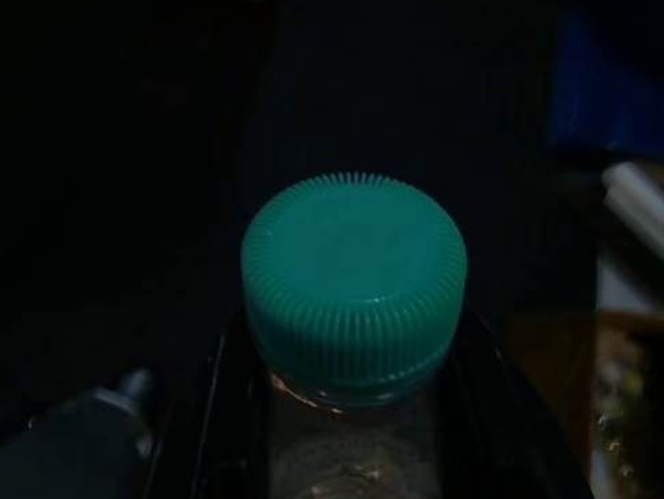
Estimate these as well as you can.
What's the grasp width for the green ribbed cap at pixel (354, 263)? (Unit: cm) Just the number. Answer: 2.8
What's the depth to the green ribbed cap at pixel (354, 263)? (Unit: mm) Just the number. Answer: 69
